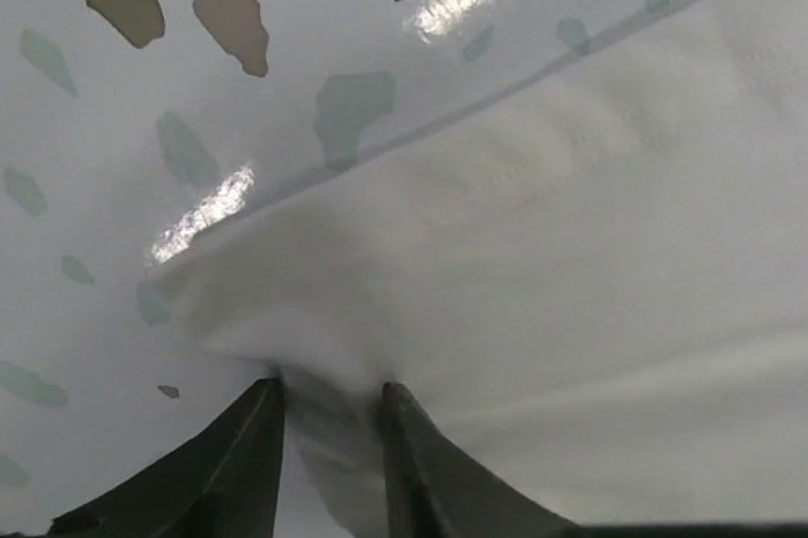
Prompt: Test item: indicate whether the cloth at pixel (613,275) is located left or right of the gripper.
A) left B) right
Response: B

Prompt: Along the line the hand is pointing, how far ahead of the fingertips does the cloth at pixel (613,275) lie?
Response: 1.5 cm

